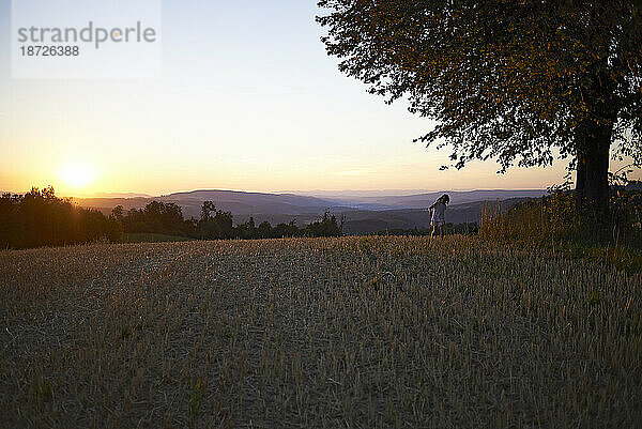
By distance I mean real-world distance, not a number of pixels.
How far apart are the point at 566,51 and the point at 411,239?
6607 millimetres

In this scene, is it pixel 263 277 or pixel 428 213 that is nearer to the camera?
pixel 263 277

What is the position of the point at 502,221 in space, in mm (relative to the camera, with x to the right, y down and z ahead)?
(5239, 216, 13711)

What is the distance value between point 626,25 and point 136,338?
363 inches

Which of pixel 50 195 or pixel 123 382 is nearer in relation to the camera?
pixel 123 382

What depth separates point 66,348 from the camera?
21.2 feet

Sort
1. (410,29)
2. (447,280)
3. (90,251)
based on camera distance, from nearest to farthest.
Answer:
(447,280)
(410,29)
(90,251)

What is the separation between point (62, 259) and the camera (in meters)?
12.7

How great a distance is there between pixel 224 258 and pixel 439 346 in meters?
6.71

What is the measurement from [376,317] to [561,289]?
3.49 meters

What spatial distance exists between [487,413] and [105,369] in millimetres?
4440

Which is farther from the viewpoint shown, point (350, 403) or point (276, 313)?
point (276, 313)

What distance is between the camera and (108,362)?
19.3ft

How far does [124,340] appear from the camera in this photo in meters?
6.60

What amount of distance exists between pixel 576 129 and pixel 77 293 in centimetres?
1449

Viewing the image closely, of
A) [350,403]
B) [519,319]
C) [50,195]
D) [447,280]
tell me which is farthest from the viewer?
[50,195]

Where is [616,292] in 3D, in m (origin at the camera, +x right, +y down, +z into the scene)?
(5.07, 1.34, 8.14)

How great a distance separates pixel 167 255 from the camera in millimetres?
12719

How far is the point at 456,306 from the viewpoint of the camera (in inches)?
298

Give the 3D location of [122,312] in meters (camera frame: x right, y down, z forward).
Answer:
(-3.25, 1.61, 7.77)

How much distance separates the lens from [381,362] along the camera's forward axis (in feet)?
19.6

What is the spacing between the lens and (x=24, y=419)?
4832 millimetres

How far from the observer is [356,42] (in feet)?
47.9
